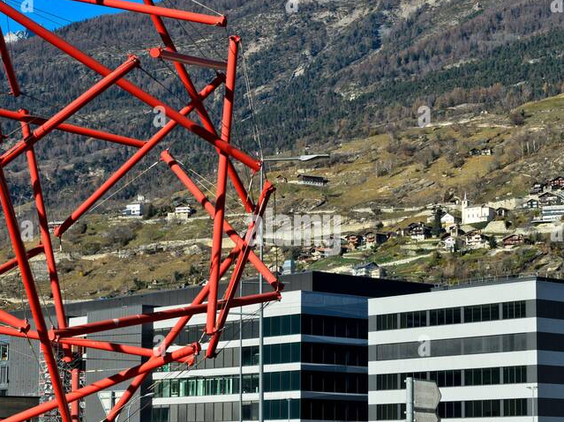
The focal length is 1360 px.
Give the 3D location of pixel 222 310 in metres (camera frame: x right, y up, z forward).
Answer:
(-1.49, -2.51, 34.12)

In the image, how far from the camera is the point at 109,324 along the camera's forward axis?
34.5 metres

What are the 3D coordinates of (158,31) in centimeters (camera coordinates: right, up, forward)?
(-311, 453, 3449)

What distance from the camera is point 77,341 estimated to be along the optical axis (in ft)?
105

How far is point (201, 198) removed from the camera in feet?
124

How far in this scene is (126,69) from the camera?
99.6 ft

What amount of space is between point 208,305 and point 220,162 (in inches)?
142

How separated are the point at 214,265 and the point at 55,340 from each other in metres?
4.59

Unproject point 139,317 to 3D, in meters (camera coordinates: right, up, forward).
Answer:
(-3.79, -2.85, 36.16)

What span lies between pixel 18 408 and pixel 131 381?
27.9 metres

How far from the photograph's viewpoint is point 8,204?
29650mm

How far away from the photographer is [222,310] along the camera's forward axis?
3412 centimetres

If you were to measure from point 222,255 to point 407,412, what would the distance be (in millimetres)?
9089

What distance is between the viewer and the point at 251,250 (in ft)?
117

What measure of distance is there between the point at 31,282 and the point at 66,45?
6.39 metres

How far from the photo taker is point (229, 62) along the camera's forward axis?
33779mm

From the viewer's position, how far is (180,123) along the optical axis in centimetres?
3173

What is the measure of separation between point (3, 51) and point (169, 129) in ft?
15.4
